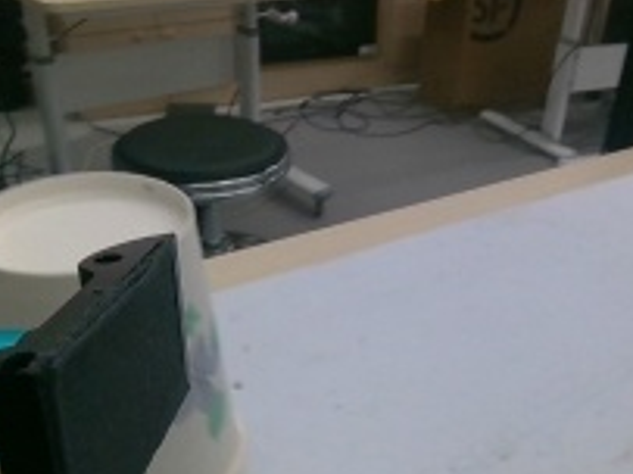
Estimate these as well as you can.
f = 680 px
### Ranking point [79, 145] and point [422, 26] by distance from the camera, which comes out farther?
point [422, 26]

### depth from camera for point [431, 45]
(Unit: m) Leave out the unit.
2.76

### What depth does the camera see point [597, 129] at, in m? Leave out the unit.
2.66

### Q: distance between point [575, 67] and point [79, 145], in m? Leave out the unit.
1.70

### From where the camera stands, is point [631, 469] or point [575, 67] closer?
point [631, 469]

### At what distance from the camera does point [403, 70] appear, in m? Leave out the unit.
3.07

